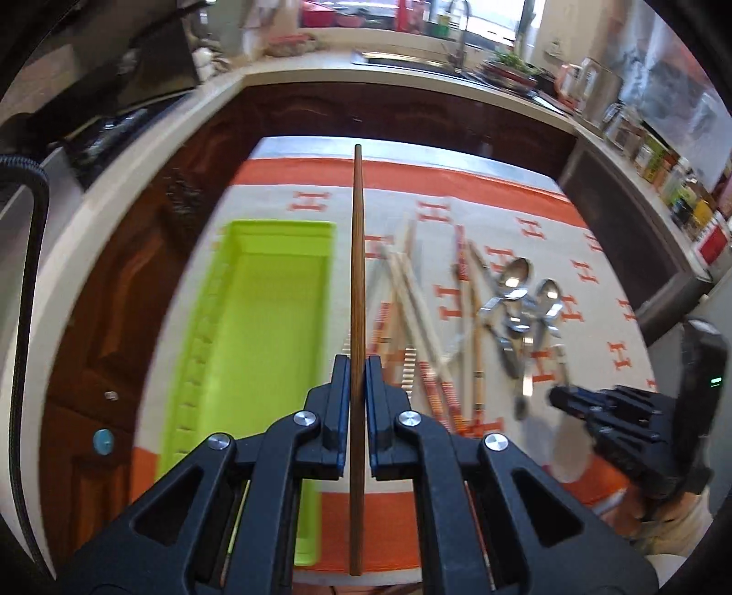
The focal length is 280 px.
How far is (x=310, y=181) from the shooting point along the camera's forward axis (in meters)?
0.40

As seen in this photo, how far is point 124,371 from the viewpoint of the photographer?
0.29 m

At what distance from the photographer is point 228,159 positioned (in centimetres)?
63.5

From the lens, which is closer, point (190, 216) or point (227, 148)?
point (190, 216)

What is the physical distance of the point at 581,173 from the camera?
70.6cm

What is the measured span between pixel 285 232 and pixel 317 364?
0.14 metres

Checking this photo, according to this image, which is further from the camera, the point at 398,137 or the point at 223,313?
the point at 398,137

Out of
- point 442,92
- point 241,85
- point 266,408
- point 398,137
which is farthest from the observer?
point 398,137

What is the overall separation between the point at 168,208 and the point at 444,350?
0.48m

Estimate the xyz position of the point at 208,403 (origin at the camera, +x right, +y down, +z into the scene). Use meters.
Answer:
(-0.131, 0.102, 0.205)

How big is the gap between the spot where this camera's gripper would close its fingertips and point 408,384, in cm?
12.6

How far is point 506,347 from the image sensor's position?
26.2 centimetres

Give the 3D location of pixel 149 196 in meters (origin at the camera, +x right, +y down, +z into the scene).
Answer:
(-0.330, -0.143, 0.337)

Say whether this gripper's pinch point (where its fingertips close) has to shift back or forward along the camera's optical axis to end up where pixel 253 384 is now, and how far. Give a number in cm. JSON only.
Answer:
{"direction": "forward", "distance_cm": 9.1}

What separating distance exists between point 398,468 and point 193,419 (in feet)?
0.66

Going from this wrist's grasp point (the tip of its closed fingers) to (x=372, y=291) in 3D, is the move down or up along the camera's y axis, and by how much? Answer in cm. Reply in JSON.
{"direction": "up", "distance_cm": 2.9}

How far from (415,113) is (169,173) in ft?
2.22

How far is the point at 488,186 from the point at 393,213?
0.22 meters

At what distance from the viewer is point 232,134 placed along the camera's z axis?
2.057 feet

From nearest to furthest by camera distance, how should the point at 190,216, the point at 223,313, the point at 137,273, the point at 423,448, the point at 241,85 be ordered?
the point at 423,448 < the point at 223,313 < the point at 137,273 < the point at 190,216 < the point at 241,85

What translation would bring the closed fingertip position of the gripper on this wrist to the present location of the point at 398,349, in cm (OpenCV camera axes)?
(3.7, 2.4, 12.5)

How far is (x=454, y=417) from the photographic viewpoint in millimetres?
218

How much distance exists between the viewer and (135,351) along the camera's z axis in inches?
12.61

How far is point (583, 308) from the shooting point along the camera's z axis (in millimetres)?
307

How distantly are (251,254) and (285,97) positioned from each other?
617 mm

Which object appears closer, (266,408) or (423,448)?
(423,448)

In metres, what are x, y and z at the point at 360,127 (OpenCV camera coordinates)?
(0.005, -0.472, 0.744)
